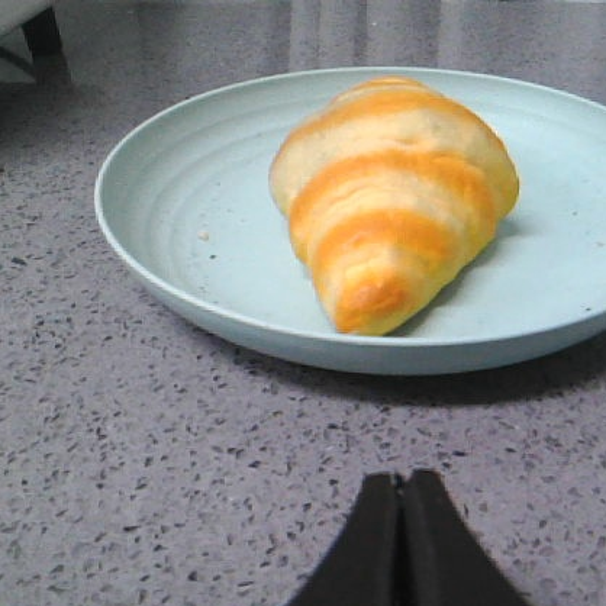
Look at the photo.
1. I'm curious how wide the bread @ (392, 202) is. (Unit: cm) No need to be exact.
Probably around 7 centimeters.
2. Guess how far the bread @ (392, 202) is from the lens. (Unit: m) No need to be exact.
0.21 meters from the camera.
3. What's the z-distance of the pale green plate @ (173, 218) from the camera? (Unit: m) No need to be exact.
Roughly 0.25 meters.
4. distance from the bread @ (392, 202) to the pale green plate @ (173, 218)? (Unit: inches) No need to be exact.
I'd say 4 inches.
